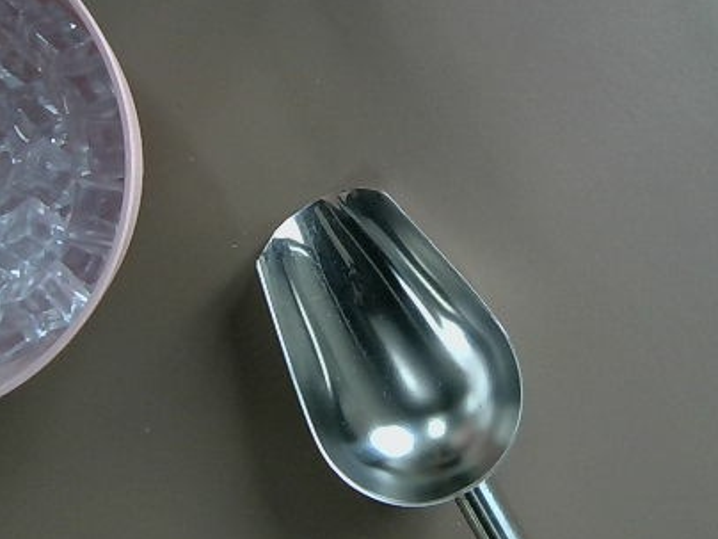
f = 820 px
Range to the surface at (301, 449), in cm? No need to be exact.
approx. 42 cm

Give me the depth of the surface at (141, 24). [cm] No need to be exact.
approx. 40 cm

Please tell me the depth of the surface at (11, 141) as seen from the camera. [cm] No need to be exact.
approx. 36 cm

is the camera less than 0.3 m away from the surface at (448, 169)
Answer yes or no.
no

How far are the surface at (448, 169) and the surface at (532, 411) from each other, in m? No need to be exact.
approx. 0.13 m

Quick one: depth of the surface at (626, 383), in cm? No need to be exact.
approx. 41 cm

